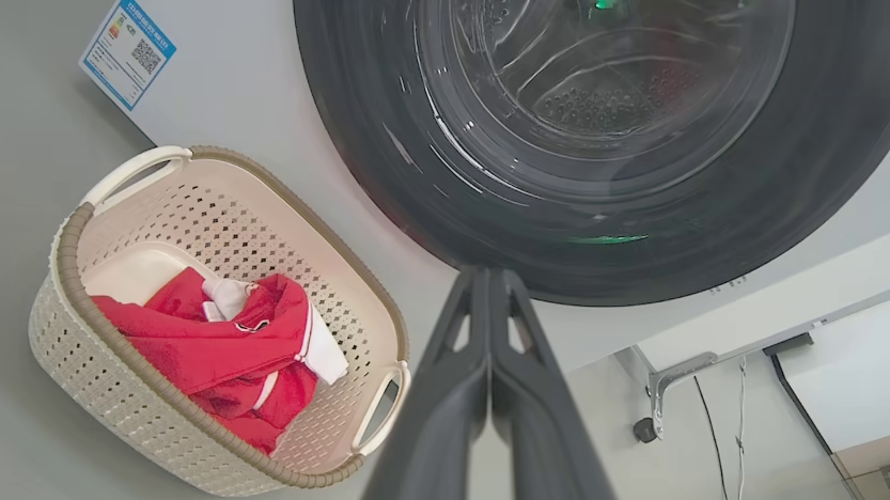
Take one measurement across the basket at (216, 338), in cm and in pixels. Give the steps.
Actual size ≈ 23.6 cm
Opposite edges: (126, 439), (322, 222)
Size in the image = sqrt((322 - 126)^2 + (439 - 222)^2) = 292 px
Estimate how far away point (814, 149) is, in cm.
38.4
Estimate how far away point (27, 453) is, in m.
0.347
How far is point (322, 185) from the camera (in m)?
0.524
